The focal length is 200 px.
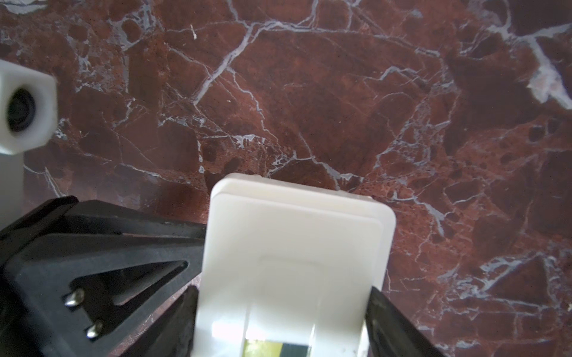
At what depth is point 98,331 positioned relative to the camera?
10.4 centimetres

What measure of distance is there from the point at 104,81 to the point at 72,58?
40 mm

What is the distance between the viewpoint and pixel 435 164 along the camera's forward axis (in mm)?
164

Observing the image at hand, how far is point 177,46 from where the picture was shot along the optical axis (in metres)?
0.182

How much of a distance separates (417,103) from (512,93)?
0.068m

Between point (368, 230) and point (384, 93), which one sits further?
point (384, 93)

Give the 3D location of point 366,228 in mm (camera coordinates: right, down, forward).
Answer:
(37, 19, 85)

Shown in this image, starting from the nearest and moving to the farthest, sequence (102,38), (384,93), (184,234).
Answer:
(184,234) < (384,93) < (102,38)

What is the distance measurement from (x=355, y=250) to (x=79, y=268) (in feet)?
0.417

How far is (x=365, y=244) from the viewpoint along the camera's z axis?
0.086m

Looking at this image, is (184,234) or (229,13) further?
(229,13)

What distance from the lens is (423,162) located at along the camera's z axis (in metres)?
0.165

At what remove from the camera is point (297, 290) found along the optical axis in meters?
0.089

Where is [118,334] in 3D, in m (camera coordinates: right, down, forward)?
(-0.088, 0.079, 0.109)

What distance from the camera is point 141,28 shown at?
0.185m

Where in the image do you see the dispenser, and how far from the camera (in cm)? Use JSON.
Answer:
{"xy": [294, 247], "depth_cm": 8.6}

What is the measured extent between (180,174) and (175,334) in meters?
0.140

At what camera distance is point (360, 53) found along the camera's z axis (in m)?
0.164
